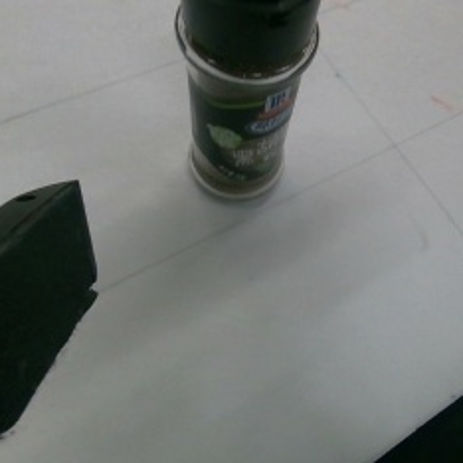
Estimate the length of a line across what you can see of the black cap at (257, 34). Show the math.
Actual span ~ 3.4 cm
Edge pixels: (188, 34), (311, 34)
Span in the image = 311 - 188 = 123 px
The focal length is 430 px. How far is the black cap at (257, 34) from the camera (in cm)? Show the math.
Depth = focal length * actual span / span in the image = 430 * 3.4 / 123 = 11.9 cm
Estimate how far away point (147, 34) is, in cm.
22.1
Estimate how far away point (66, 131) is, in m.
0.193
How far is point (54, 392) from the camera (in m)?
0.151
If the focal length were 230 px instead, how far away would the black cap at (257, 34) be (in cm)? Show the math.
Depth = focal length * actual span / span in the image = 230 * 3.4 / 123 = 6.4 cm
